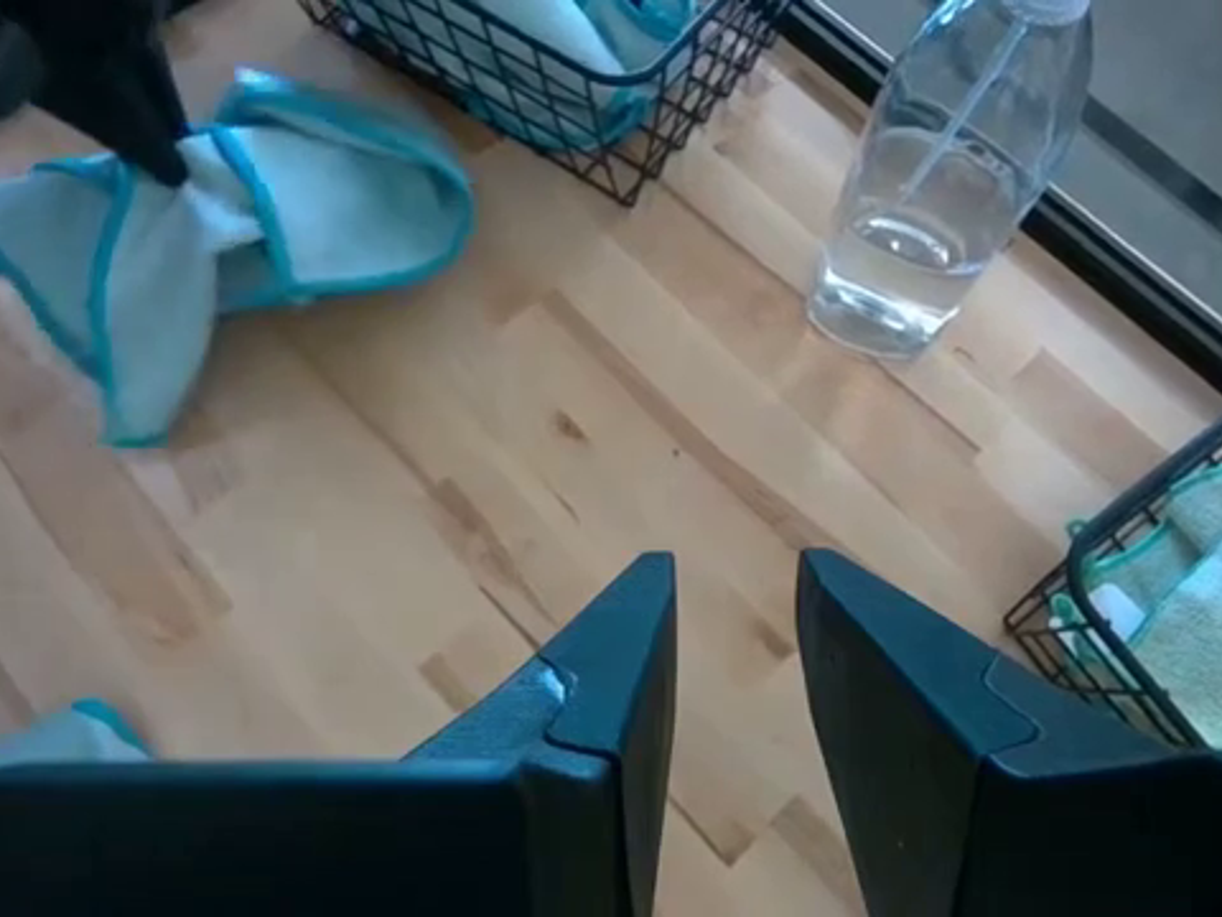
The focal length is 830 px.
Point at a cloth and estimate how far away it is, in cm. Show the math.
Pixel: (316, 212)
Edge pixels: (44, 326), (390, 114)
Size in the image = sqrt((390 - 44)**2 + (326 - 114)**2) = 406 px
Physical size ~ 19.1 cm
Distance = focal length * physical size / size in the image = 830 * 19.1 / 406 = 39.0 cm
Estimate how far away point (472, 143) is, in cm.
48.4
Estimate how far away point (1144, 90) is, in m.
1.672
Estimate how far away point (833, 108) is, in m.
0.508
